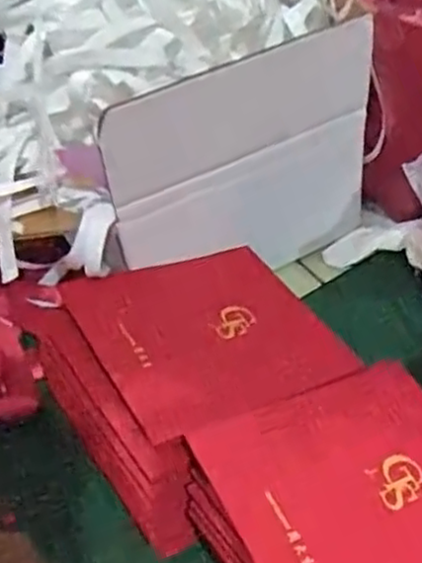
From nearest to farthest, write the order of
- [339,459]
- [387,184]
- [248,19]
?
[339,459] < [248,19] < [387,184]

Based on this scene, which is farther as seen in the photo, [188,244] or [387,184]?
[387,184]

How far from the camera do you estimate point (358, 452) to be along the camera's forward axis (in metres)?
0.362

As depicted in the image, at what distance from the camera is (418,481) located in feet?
1.146

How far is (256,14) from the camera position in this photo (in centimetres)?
42.4

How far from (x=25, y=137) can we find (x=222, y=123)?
0.372 feet

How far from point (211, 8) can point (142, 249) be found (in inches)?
5.95

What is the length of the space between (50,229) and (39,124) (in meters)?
0.059

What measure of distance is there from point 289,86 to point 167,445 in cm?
22.8

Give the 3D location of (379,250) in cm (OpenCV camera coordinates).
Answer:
(13.1, -2.4, 54.1)

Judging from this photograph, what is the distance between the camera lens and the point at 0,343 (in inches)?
20.12

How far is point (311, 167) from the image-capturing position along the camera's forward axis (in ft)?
1.612

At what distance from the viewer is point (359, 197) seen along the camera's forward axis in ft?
1.760

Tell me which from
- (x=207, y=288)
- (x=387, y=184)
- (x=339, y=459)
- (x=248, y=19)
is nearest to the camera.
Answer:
(x=339, y=459)

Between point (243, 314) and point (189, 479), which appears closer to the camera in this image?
point (189, 479)

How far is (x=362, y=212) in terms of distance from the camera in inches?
22.22

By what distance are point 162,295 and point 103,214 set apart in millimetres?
62

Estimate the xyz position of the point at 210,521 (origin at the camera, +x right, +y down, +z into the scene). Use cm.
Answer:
(0.0, 12.3, 35.9)

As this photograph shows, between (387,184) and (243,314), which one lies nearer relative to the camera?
(243,314)

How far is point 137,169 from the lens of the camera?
42.8 centimetres

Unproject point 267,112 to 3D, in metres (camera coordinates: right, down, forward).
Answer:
(0.036, -0.104, 0.446)

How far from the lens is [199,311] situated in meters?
0.448

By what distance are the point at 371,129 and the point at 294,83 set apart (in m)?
0.113
